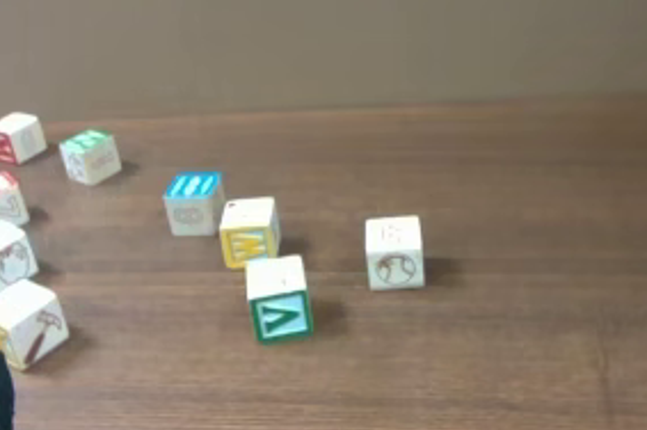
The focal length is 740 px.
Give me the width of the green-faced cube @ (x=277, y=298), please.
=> 2.8 centimeters
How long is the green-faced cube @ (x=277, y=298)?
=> 4.0 centimeters
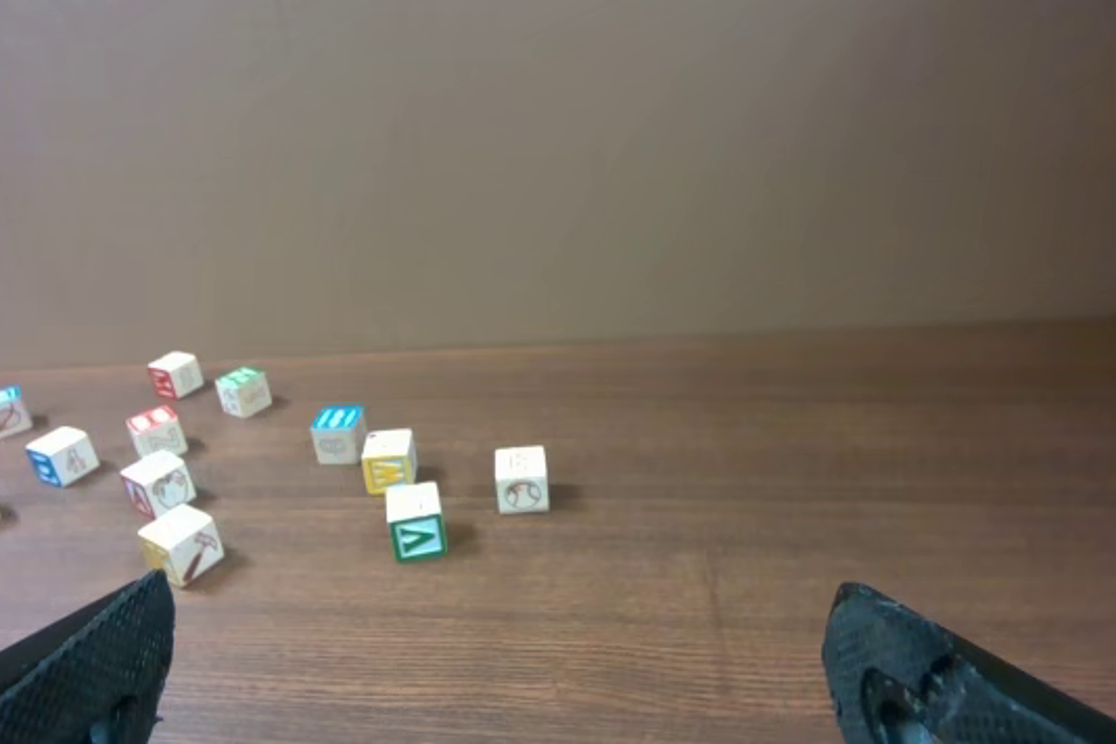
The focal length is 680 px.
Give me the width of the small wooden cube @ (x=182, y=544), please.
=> 4.1 centimeters
